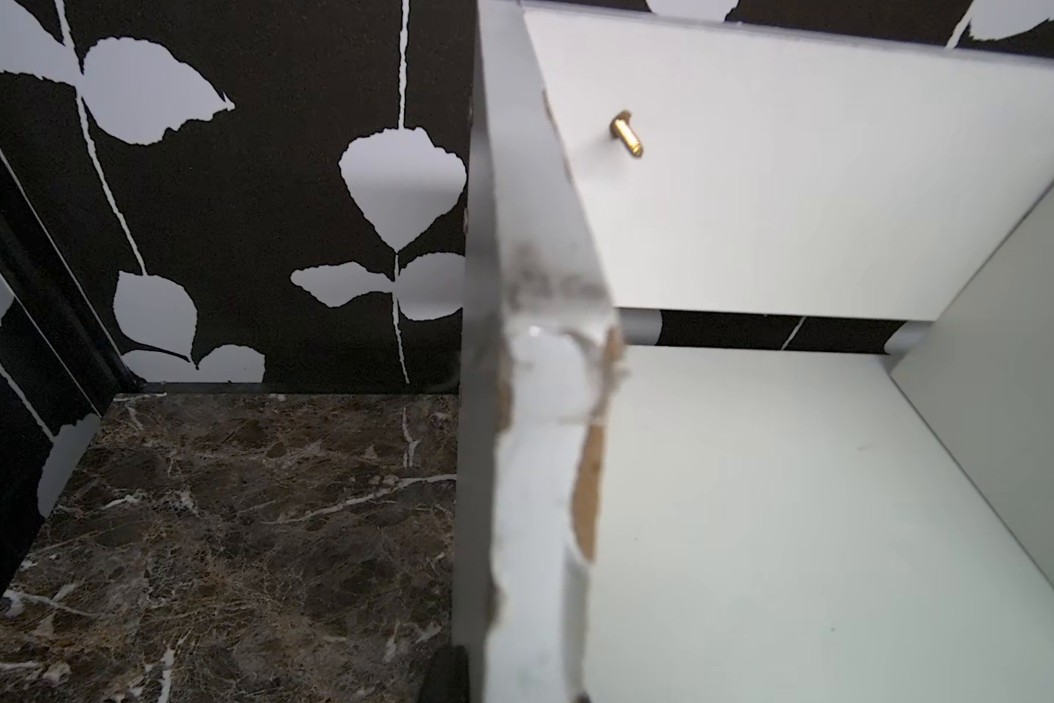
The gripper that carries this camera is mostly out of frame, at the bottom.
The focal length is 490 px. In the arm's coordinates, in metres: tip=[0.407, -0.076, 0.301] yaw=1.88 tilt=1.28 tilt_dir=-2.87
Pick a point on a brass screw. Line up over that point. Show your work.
Brass screw: pixel (621, 129)
Going straight down, the gripper lands at: (505, 667)
Offset right in the picture ≈ 0.026 m
Offset up in the picture ≈ 0.112 m
Picture right, in the arm's axes = (cos(yaw), sin(yaw)) = (cos(1.88), sin(1.88)) = (-0.304, 0.953)
Picture up, in the arm's axes = (-sin(yaw), cos(yaw)) = (-0.953, -0.304)
Move = offset right × picture right + offset up × picture up = 0.026 × (-0.304, 0.953) + 0.112 × (-0.953, -0.304) = (-0.115, -0.009) m
New position = tip + move = (0.407, -0.076) + (-0.115, -0.009) = (0.292, -0.085) m
Distance to move = √((-0.115)² + (-0.009)²) = 0.115 m
Lined up before the move (within 0.02 m)? 0.115 ≥ 0.02, so no
